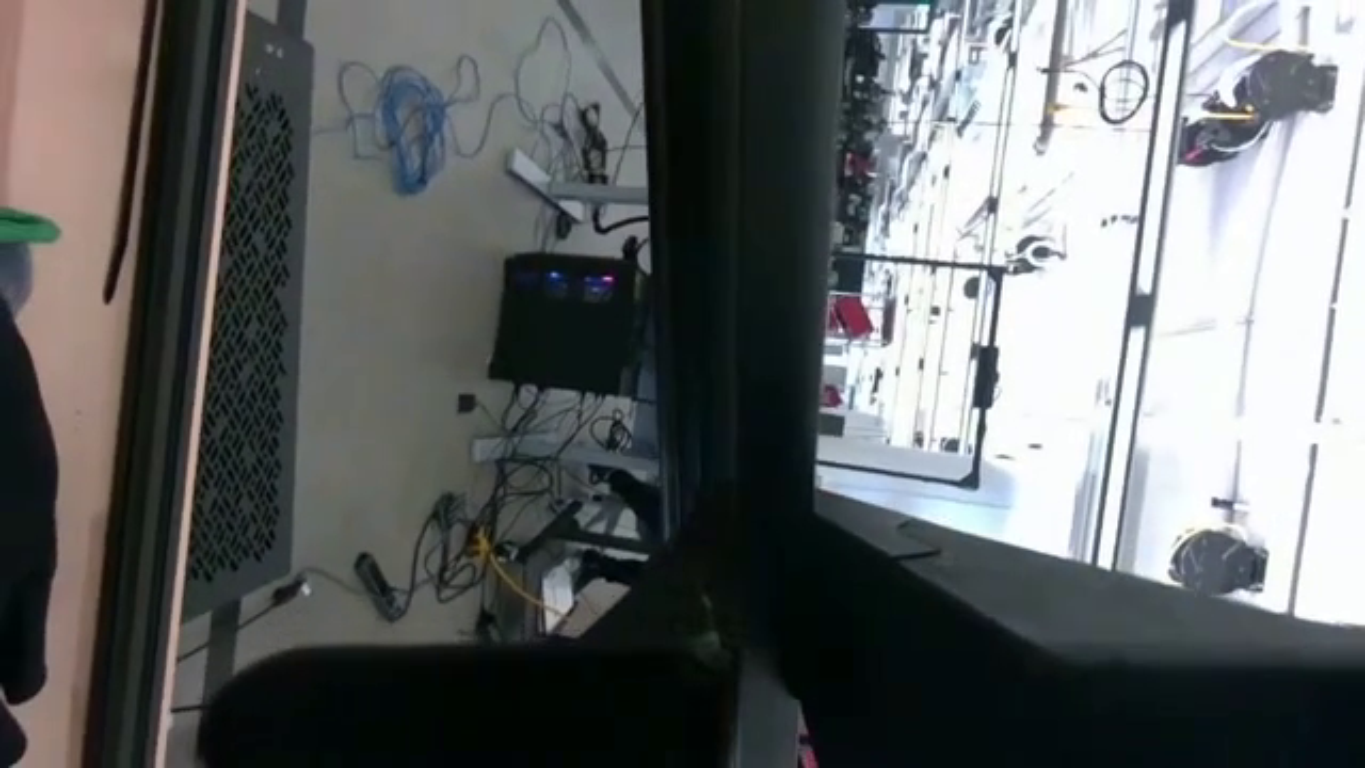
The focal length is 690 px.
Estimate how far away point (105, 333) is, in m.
0.307
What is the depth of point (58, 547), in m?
0.296
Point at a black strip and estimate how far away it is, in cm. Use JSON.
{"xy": [193, 103], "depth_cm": 31.4}
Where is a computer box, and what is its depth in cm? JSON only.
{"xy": [570, 316], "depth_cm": 240.8}
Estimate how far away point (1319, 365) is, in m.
3.025
